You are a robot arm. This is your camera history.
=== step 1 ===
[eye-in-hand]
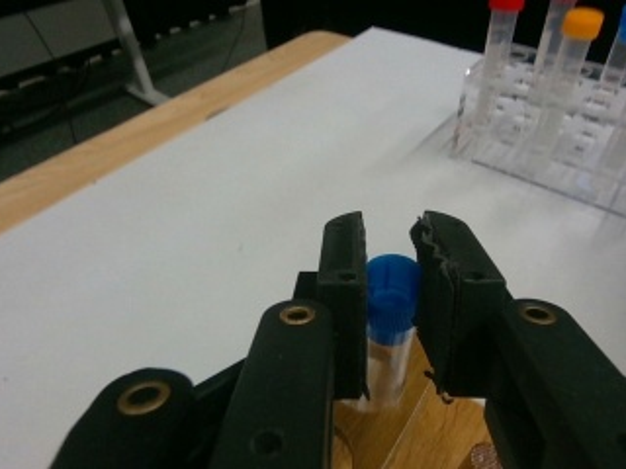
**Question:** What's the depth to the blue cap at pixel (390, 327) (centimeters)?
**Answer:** 8.8 centimetres

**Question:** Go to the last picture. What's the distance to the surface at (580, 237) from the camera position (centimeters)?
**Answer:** 27.3 centimetres

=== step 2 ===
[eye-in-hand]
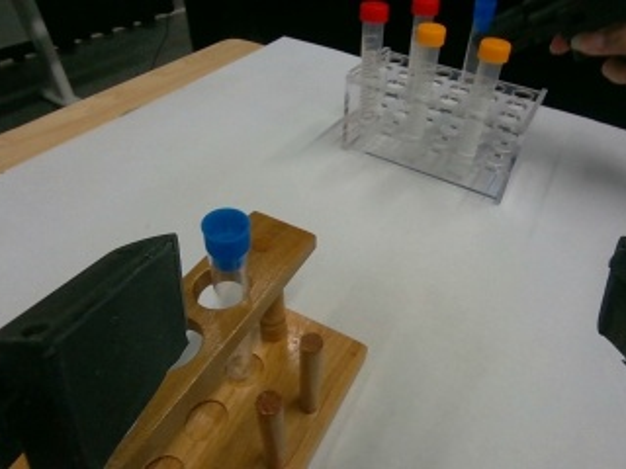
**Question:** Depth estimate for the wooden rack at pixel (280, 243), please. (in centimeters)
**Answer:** 19.3 centimetres

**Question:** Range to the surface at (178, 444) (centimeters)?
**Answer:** 19.8 centimetres

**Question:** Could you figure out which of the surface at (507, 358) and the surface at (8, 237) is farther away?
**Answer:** The surface at (8, 237)

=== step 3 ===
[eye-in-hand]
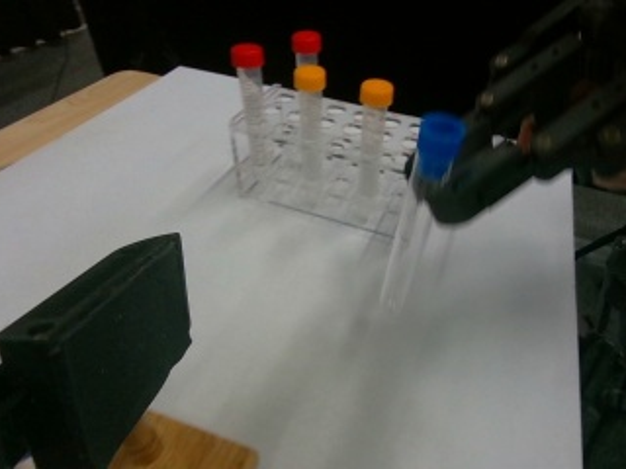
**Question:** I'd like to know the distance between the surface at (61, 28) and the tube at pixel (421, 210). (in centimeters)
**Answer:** 265.0 centimetres

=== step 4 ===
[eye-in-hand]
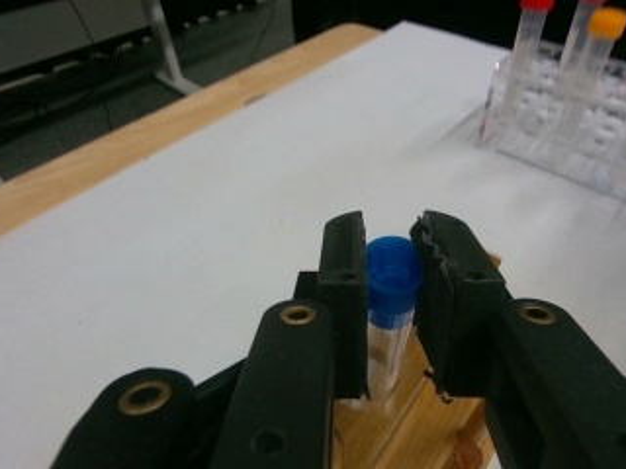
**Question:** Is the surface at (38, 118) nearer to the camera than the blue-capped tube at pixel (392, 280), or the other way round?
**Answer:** The blue-capped tube at pixel (392, 280)

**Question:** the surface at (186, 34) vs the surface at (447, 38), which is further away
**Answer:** The surface at (186, 34)

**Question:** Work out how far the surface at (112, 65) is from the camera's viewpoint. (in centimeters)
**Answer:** 193.5 centimetres

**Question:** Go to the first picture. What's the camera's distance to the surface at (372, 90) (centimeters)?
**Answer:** 43.6 centimetres

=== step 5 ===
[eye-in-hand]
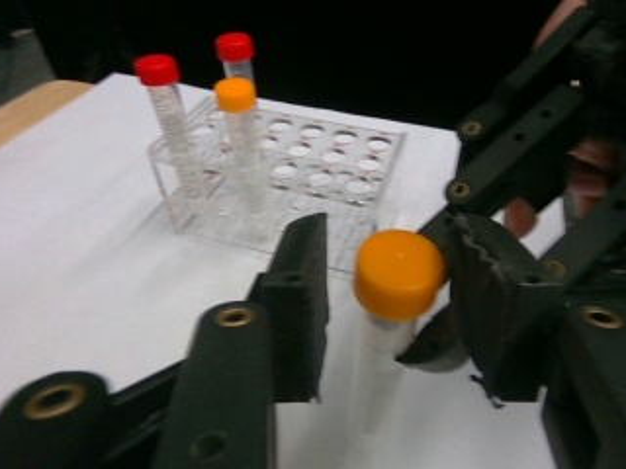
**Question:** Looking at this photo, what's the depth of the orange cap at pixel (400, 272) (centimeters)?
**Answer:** 9.6 centimetres

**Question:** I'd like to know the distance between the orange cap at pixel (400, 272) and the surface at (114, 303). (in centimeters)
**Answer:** 24.2 centimetres

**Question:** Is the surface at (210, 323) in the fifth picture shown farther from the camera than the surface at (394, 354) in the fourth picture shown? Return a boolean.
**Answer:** False

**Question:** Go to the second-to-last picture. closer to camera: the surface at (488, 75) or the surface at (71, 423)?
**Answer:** The surface at (71, 423)

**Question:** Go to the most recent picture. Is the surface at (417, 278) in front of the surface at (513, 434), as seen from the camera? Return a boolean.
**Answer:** True

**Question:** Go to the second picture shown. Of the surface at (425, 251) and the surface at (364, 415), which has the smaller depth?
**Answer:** The surface at (364, 415)

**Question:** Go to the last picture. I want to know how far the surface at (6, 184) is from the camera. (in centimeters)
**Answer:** 37.6 centimetres

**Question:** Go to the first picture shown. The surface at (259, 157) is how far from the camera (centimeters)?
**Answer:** 36.2 centimetres

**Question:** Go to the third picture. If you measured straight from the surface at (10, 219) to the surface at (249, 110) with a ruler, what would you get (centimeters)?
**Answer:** 21.2 centimetres

